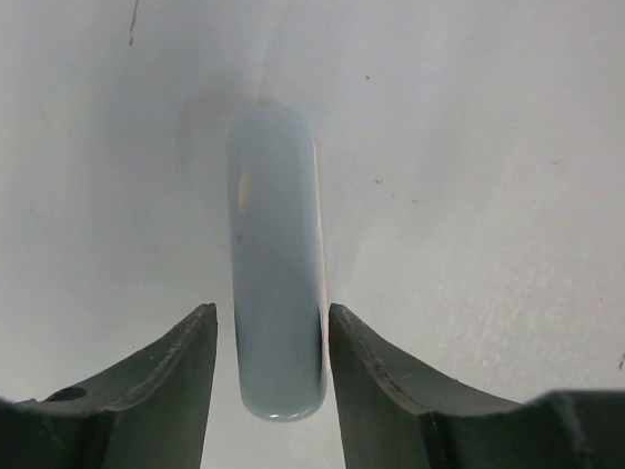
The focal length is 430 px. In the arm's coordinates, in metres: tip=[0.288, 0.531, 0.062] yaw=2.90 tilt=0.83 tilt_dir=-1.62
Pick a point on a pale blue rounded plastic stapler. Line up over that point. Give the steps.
Pale blue rounded plastic stapler: at (275, 263)
Where the gripper would land: (269, 306)
Offset right in the image ≈ 0.002 m
Offset up in the image ≈ 0.015 m
Image right, in the arm's axes = (cos(yaw), sin(yaw)) = (cos(2.90), sin(2.90)) = (-0.971, 0.239)
Image up, in the arm's axes = (-sin(yaw), cos(yaw)) = (-0.239, -0.971)
Move = offset right × image right + offset up × image up = 0.002 × (-0.971, 0.239) + 0.015 × (-0.239, -0.971) = (-0.006, -0.014) m
Goal = tip + move = (0.288, 0.531) + (-0.006, -0.014) = (0.282, 0.517) m
Distance to move = √((-0.006)² + (-0.014)²) = 0.015 m
Lined up already (within 0.02 m)? 0.015 < 0.02, so yes
